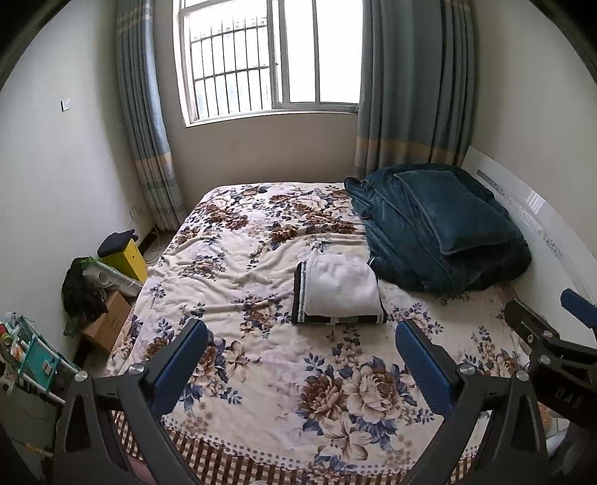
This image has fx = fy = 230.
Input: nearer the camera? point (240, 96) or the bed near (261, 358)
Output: The bed near (261, 358) is the nearer one.
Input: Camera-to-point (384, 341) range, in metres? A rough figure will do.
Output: Around 0.52 meters.
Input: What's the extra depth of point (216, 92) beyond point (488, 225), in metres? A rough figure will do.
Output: About 0.61 meters further away.
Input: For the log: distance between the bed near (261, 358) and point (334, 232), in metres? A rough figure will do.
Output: approx 0.56 meters
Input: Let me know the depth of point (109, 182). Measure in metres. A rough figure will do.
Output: 1.06 meters from the camera.
